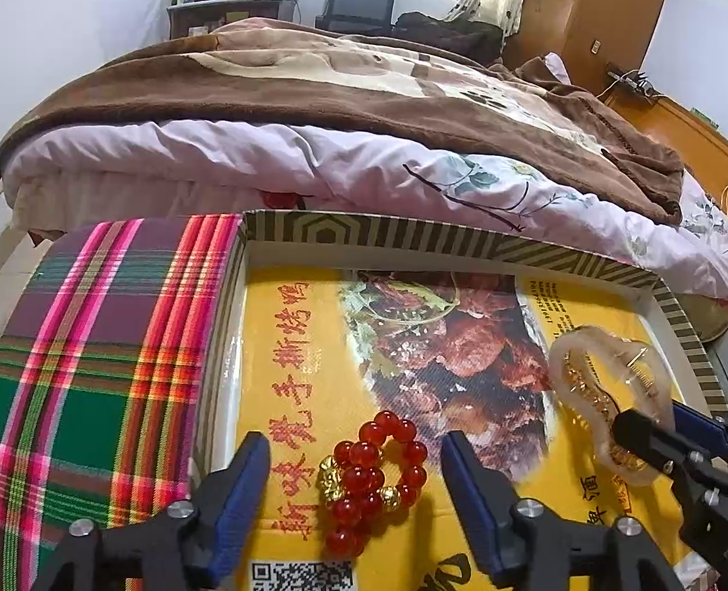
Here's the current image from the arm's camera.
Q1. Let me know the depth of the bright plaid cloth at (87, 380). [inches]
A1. 5.2 inches

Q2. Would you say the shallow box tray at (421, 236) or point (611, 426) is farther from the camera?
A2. the shallow box tray at (421, 236)

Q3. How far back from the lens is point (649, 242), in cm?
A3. 54.5 centimetres

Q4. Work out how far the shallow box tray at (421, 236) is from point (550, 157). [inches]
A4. 25.2 inches

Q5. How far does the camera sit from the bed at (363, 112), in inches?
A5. 21.0 inches

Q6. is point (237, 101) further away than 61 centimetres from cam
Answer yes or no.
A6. no

